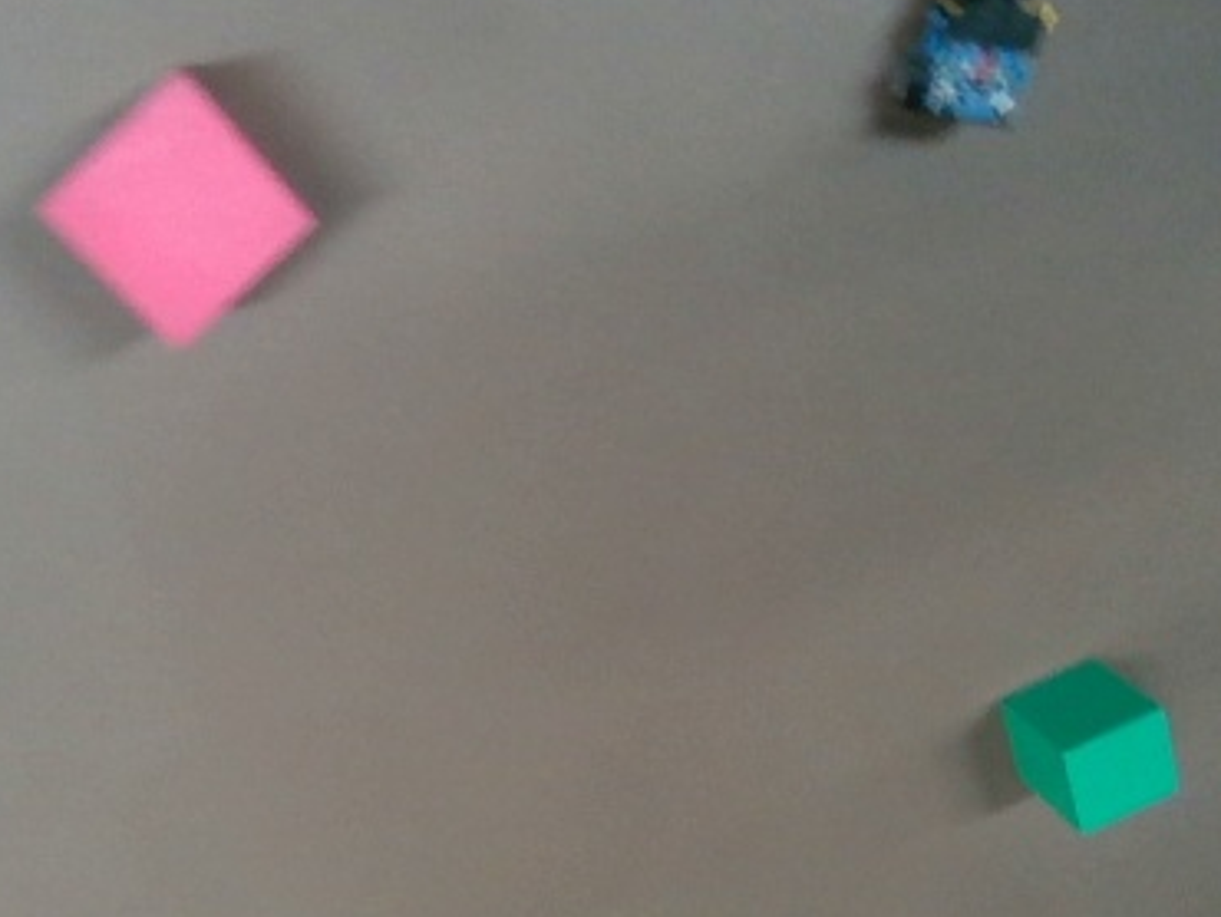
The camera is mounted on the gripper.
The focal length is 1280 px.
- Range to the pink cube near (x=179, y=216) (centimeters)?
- 39.2 centimeters
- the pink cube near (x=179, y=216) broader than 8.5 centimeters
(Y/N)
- N
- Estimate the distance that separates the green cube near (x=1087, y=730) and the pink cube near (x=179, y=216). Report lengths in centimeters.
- 43.6 centimeters
